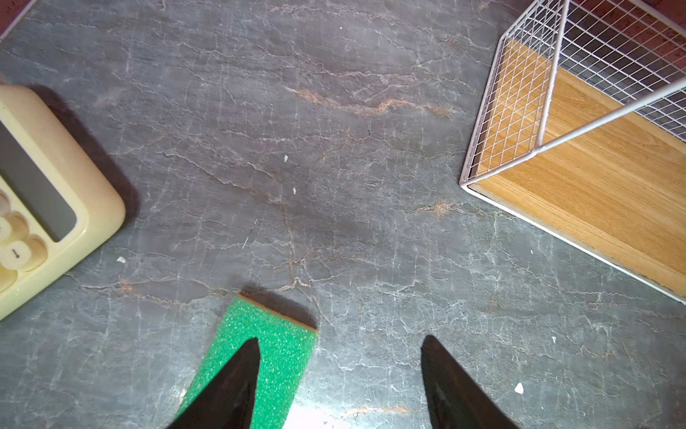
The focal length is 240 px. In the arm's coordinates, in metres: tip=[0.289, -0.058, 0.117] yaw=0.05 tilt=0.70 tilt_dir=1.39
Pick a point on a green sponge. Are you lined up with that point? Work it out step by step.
Green sponge: at (287, 338)
Going straight down, the gripper lands at: (312, 309)
Error right in the image ≈ -0.021 m
Error up in the image ≈ -0.016 m
Image right, in the arm's axes = (cos(yaw), sin(yaw)) = (cos(0.05), sin(0.05)) = (0.999, 0.050)
Image up, in the arm's axes = (-sin(yaw), cos(yaw)) = (-0.050, 0.999)
Move = error right × image right + error up × image up = -0.021 × (0.999, 0.050) + (-0.016) × (-0.050, 0.999) = (-0.020, -0.017) m
Target = tip + move = (0.289, -0.058) + (-0.020, -0.017) = (0.269, -0.075) m
Distance to move = √((-0.020)² + (-0.017)²) = 0.026 m
Lined up (within 0.02 m)? 0.026 ≥ 0.02, so no
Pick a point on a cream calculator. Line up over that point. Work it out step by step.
Cream calculator: at (60, 203)
Going straight down, the gripper lands at: (312, 309)
Error right in the image ≈ -0.171 m
Error up in the image ≈ 0.071 m
Image right, in the arm's axes = (cos(yaw), sin(yaw)) = (cos(0.05), sin(0.05)) = (0.999, 0.050)
Image up, in the arm's axes = (-sin(yaw), cos(yaw)) = (-0.050, 0.999)
Move = error right × image right + error up × image up = -0.171 × (0.999, 0.050) + 0.071 × (-0.050, 0.999) = (-0.174, 0.062) m
Target = tip + move = (0.289, -0.058) + (-0.174, 0.062) = (0.115, 0.004) m
Distance to move = √((-0.174)² + 0.062²) = 0.185 m
Lined up to begin with (within 0.02 m)? 0.185 ≥ 0.02, so no
